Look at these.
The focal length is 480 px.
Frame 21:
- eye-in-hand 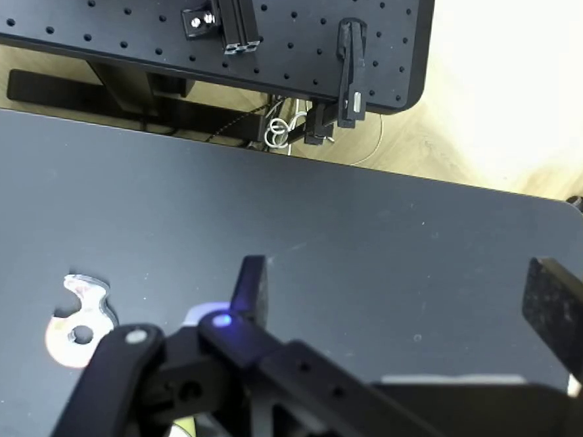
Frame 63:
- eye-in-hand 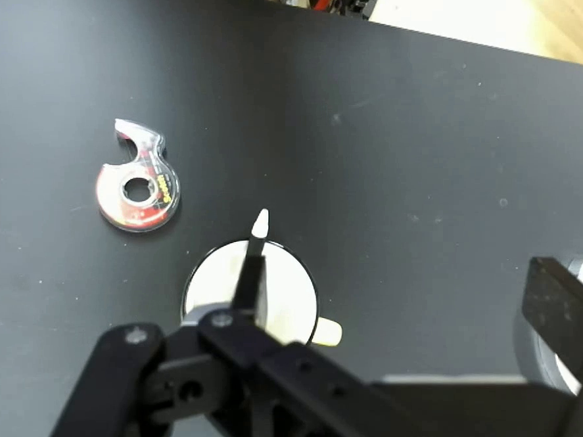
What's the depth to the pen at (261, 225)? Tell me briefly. Roughly 32.6 cm.
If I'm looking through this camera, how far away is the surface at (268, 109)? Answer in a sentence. The depth is 46.6 cm.
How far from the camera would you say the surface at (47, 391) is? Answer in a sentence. The depth is 36.2 cm.
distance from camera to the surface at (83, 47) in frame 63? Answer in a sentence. I'd say 42.6 cm.
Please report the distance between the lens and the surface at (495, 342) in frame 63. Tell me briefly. 48.2 cm or so.
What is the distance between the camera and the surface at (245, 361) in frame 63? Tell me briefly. Depth: 9.7 cm.
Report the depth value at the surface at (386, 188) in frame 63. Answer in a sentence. It's roughly 48.5 cm from the lens.
